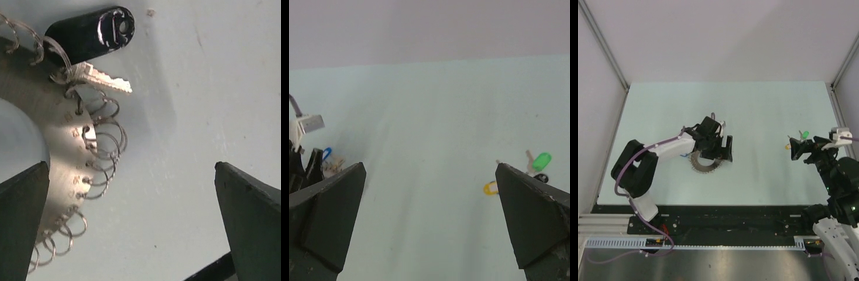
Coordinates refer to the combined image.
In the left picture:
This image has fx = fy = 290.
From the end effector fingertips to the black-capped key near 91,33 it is 0.071 m.
